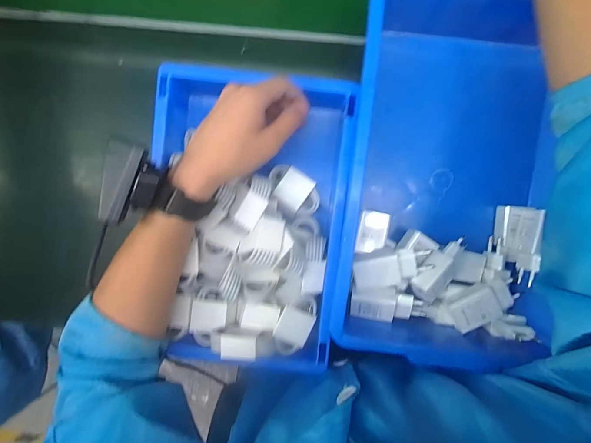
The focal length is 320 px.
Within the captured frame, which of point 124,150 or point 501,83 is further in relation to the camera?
point 501,83

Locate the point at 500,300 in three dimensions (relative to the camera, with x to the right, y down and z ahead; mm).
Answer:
(216, 83, 340)

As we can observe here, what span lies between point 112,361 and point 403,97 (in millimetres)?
403

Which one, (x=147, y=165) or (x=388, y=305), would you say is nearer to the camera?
(x=147, y=165)

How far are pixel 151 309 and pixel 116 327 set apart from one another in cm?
3.1

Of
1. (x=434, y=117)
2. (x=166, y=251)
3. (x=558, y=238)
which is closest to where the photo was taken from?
(x=558, y=238)

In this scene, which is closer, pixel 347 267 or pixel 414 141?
pixel 347 267

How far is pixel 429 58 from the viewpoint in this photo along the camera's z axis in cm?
35.8

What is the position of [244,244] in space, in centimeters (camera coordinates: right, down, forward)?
(-5.5, 2.5, 34.9)

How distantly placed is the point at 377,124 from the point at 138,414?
1.204 ft

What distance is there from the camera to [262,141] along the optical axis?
29.4 centimetres

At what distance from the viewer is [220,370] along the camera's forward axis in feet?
1.80

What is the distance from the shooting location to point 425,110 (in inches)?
15.14

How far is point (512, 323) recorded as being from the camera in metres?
0.34

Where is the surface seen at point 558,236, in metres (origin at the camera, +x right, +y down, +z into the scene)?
(0.199, 0.011, 0.245)

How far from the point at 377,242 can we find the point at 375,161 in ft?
0.33

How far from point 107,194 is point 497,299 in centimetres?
38.8

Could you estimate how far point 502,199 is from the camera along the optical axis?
384 millimetres

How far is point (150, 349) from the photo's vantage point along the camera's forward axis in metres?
0.31

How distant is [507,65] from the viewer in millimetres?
353

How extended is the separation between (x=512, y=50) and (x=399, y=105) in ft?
0.41

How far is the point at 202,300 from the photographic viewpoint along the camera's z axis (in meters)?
0.36

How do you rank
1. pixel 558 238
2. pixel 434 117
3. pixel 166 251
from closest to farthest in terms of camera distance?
pixel 558 238 → pixel 166 251 → pixel 434 117
